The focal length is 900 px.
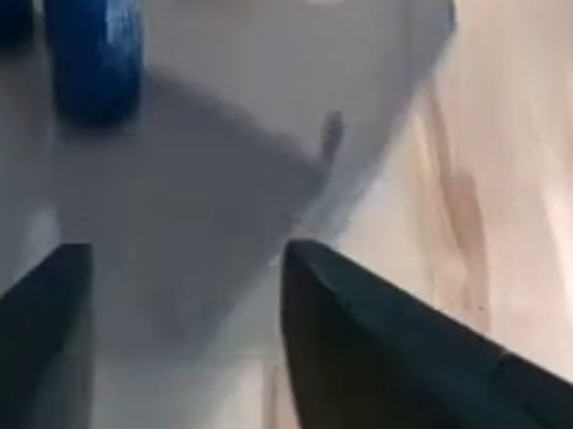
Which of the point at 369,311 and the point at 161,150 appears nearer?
the point at 369,311

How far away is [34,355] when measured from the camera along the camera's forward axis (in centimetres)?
7.5

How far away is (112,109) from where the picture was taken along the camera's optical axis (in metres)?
0.28

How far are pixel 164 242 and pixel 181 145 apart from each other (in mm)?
37

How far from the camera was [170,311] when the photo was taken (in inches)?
10.02

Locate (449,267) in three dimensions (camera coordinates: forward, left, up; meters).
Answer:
(0.280, -0.046, -0.015)

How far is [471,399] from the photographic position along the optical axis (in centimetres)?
7.4

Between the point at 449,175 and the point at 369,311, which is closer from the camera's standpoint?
the point at 369,311

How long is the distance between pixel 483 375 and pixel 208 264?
0.19m

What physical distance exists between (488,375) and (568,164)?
244 mm

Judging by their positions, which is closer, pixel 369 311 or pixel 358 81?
pixel 369 311

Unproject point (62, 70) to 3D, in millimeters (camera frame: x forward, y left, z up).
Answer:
(260, 67, 43)

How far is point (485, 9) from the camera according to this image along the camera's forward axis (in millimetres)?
351

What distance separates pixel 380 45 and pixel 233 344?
9.0 cm

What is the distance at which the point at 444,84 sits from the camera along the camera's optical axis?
1.064 ft

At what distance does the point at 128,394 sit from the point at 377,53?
0.11 metres

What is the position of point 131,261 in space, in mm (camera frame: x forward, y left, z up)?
(262, 46, -14)

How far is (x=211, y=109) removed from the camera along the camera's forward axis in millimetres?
299

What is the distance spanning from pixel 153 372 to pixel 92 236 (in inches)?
1.84

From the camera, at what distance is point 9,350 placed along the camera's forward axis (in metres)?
0.08

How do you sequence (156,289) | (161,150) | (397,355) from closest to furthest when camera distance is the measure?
(397,355), (156,289), (161,150)

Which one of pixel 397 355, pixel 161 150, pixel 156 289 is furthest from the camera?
pixel 161 150

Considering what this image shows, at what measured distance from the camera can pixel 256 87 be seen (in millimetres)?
285
